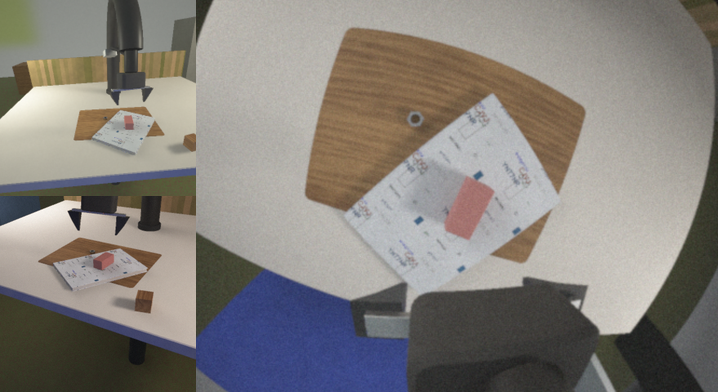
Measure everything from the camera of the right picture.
Give the vertical distance between the gripper's pointing direction and the block in the hand-mounted camera view.
Up 1.9 in
